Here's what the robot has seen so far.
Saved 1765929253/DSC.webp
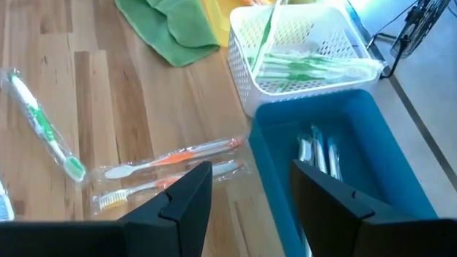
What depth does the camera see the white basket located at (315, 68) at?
~335 mm

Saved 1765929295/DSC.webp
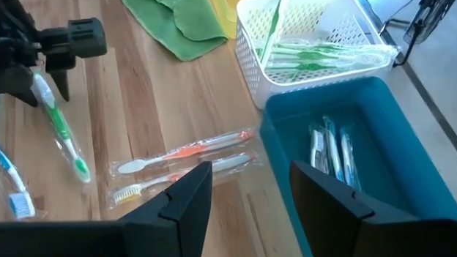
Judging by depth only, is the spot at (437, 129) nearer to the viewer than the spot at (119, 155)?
No

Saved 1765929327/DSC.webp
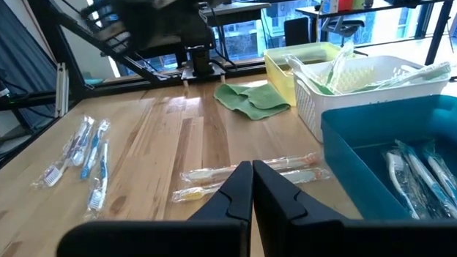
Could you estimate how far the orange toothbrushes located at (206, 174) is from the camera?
~337 mm

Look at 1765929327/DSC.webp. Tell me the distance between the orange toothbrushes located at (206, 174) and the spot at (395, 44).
~4369 mm

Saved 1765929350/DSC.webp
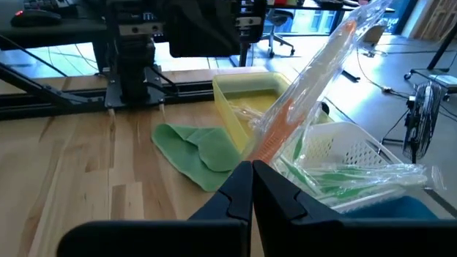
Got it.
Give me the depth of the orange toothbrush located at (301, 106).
~117 mm

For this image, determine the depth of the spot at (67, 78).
~617 mm

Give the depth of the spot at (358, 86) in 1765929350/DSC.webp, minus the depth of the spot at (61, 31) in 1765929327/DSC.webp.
2063 mm

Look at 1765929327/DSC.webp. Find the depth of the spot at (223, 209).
~62 mm

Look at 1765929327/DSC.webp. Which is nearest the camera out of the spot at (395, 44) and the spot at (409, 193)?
The spot at (409, 193)

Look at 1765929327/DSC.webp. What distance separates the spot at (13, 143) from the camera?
~2448 mm

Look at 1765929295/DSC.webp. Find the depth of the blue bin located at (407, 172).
~318 mm

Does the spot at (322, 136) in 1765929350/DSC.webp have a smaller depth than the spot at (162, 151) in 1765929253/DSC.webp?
No

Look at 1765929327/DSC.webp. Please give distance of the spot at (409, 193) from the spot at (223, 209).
~287 mm

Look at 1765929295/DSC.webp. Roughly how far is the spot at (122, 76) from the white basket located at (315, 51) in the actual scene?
~282 mm

